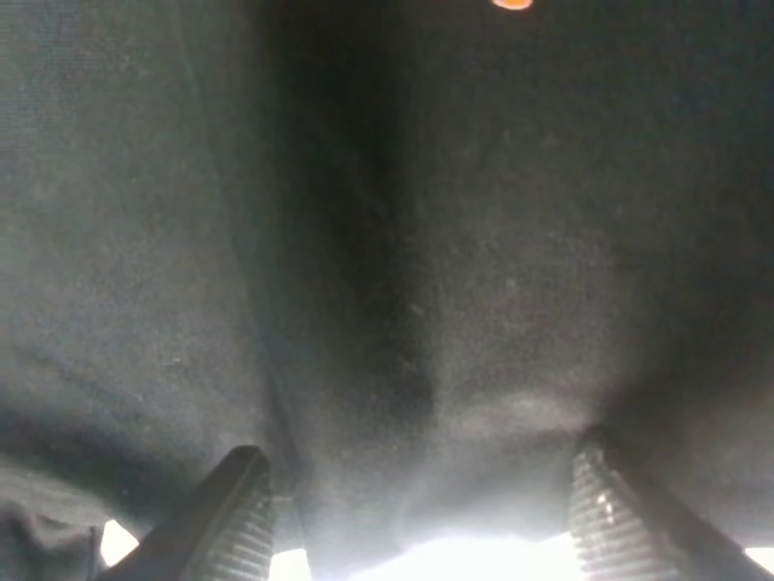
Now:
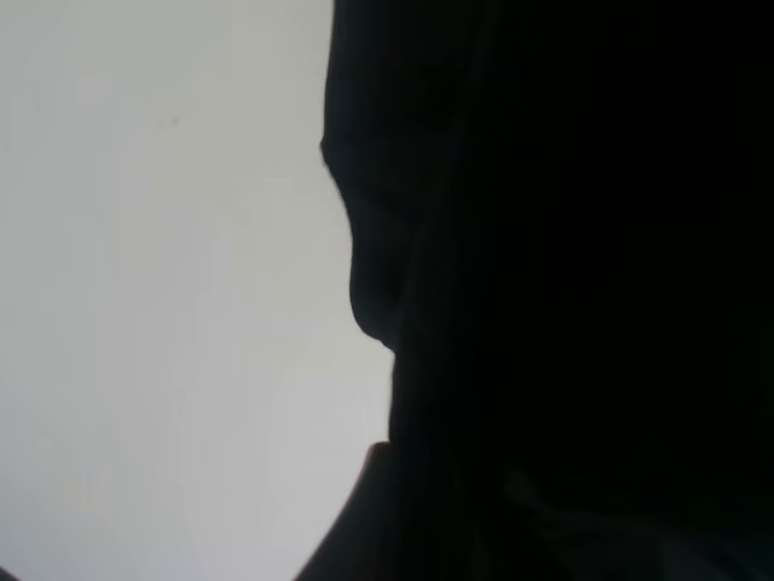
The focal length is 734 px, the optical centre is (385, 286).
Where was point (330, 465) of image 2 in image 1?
out of view
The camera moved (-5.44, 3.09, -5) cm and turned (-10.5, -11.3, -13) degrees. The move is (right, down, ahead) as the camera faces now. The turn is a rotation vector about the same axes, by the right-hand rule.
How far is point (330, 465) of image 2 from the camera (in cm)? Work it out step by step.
Same point in image 1: out of view, so can't triangulate
Estimated depth: about 29.4 cm
